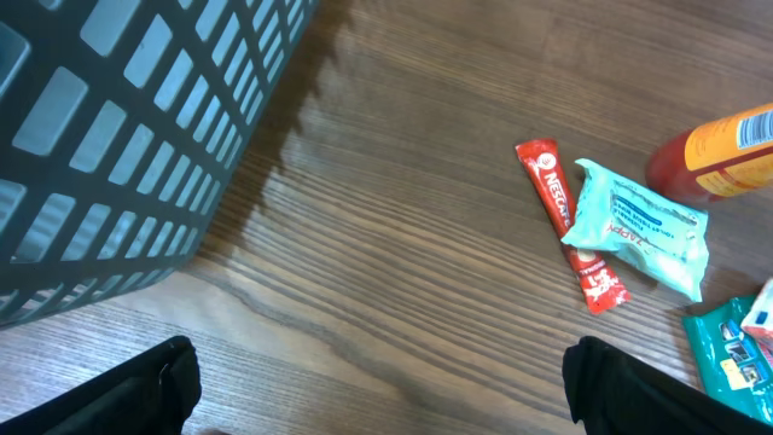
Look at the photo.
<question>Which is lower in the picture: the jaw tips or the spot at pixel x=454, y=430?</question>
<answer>The spot at pixel x=454, y=430.</answer>
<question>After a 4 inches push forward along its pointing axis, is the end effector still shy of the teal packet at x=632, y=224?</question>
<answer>Yes.</answer>
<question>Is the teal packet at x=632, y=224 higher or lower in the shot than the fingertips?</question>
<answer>Higher.</answer>
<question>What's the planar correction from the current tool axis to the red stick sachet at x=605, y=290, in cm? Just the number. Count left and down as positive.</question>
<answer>-17.7, 12.0</answer>
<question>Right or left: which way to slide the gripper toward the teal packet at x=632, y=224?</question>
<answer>right</answer>
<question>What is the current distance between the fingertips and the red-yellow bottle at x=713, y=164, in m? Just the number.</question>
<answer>0.312</answer>
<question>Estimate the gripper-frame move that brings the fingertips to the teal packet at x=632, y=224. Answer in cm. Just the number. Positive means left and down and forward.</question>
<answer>-19.0, 6.5, 20.0</answer>
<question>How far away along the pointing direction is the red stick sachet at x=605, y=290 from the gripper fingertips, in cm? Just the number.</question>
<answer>18.9</answer>
